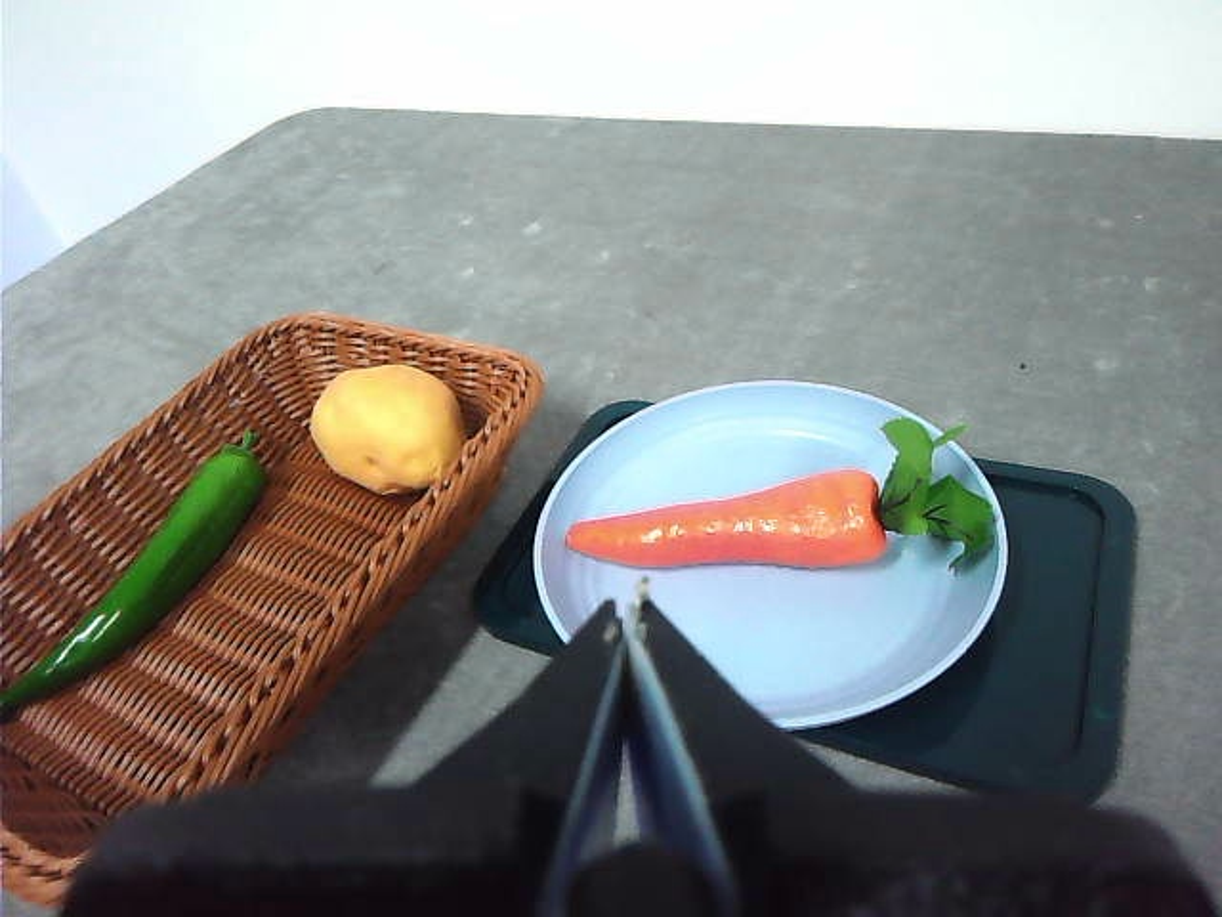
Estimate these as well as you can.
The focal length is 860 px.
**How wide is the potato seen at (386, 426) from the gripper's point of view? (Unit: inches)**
Somewhere near 3.0 in.

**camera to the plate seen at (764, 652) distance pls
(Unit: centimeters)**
35.4 cm, roughly.

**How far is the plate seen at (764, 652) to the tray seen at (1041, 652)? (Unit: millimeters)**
About 107 mm.

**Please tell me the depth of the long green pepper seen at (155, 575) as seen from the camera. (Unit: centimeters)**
About 39.8 cm from the camera.

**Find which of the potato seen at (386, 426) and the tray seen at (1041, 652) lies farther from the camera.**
The potato, it's more distant.

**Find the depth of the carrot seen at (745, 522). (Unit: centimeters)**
Estimated at 37.0 cm.

